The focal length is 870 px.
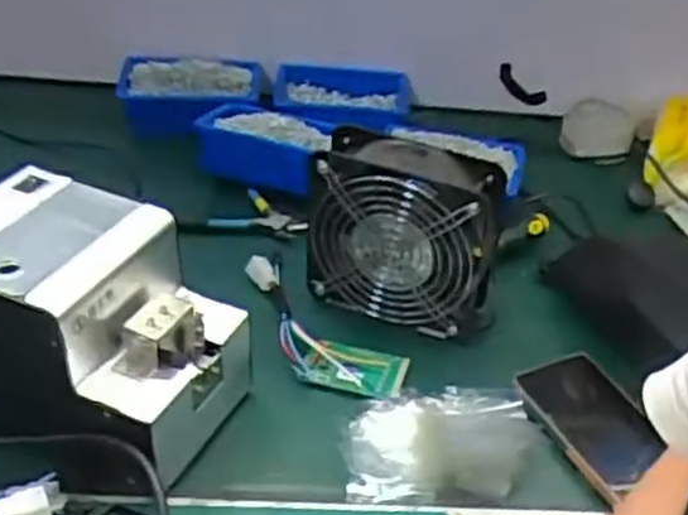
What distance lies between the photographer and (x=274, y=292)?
0.766 meters

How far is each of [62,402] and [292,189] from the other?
345 millimetres

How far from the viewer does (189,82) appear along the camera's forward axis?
0.984m

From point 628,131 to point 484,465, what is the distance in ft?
1.700

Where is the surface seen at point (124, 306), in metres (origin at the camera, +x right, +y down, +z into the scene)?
(-0.144, 0.033, 0.588)

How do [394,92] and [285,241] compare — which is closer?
[285,241]

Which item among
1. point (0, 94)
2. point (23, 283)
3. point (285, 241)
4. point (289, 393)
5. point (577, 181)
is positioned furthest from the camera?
point (0, 94)

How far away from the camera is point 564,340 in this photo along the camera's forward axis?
2.341ft

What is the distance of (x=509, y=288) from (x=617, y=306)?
0.321ft

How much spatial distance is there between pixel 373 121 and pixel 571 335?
38.3cm

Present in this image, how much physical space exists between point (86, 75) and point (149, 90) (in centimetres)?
40.9

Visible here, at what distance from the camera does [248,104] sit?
0.942 meters

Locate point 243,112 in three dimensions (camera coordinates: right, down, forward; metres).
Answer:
(-0.102, -0.147, 0.925)

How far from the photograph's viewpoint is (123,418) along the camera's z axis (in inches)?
21.76

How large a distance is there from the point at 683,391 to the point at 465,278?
1.345 ft

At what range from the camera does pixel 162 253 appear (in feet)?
1.997

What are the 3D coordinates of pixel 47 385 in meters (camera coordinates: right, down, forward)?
(-0.197, 0.087, 0.593)

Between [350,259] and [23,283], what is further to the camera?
[350,259]

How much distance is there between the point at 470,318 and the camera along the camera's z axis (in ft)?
2.390

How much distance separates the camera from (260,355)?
2.241ft

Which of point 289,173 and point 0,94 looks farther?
point 0,94

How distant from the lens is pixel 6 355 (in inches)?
22.99

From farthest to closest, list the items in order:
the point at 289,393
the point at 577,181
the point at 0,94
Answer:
1. the point at 0,94
2. the point at 577,181
3. the point at 289,393
